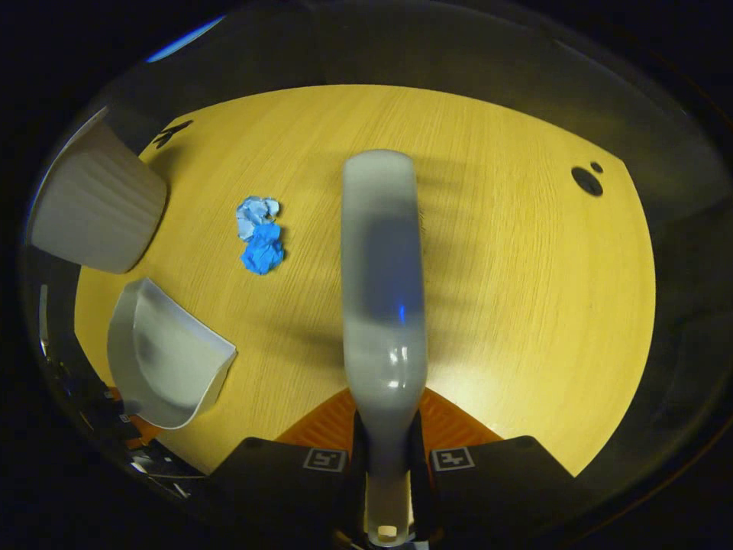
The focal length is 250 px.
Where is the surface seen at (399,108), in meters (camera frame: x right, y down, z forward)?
(0.041, -0.264, 0.263)

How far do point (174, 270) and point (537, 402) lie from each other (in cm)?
45.4

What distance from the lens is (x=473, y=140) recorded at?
23.1 cm

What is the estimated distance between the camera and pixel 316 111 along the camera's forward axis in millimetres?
282

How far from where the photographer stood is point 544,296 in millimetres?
184

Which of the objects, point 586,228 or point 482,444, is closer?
point 482,444

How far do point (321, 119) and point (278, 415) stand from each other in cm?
41.6

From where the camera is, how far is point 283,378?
204 millimetres

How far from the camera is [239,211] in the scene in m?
0.22

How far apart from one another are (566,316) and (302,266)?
264 mm

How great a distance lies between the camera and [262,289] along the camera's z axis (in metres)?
0.22

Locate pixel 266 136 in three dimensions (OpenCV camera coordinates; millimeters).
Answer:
(-151, -230, 280)

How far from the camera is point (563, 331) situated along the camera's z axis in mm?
175

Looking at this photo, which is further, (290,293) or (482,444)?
(290,293)

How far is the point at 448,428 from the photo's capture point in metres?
0.08

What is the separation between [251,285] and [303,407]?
0.14 m
